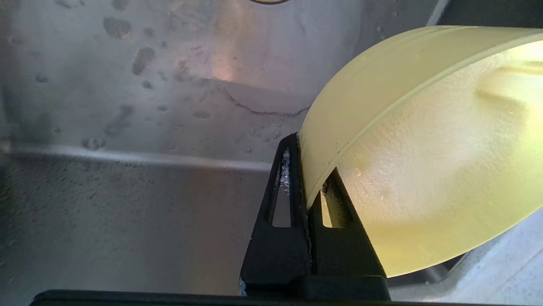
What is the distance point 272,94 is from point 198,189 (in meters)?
0.161

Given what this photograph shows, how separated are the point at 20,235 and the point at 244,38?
0.984ft

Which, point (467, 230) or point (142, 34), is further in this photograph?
point (142, 34)

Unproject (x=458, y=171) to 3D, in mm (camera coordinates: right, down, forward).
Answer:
(112, 9, 165)

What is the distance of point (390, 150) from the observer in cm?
16.5

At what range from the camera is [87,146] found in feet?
1.048

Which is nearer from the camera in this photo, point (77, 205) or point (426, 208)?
point (426, 208)

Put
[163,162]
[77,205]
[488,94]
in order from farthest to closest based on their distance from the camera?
[163,162] → [77,205] → [488,94]

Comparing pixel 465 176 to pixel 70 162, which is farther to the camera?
pixel 70 162

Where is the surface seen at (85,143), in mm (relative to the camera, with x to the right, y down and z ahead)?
(-221, -15, 317)

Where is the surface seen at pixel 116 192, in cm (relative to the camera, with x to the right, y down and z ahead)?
(-17.6, 4.0, 30.5)

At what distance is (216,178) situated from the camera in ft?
1.209

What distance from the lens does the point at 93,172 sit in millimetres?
311

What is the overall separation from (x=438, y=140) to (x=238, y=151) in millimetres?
277

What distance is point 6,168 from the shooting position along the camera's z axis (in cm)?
27.8

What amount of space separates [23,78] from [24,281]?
188 millimetres

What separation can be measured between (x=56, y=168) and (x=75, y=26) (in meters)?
0.151

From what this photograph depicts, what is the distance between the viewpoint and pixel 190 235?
0.297m

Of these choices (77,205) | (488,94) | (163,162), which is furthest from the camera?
(163,162)

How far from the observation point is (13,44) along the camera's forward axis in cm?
25.1

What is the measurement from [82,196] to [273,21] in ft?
0.953

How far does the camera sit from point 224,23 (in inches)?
12.23

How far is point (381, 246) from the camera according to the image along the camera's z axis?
164 mm
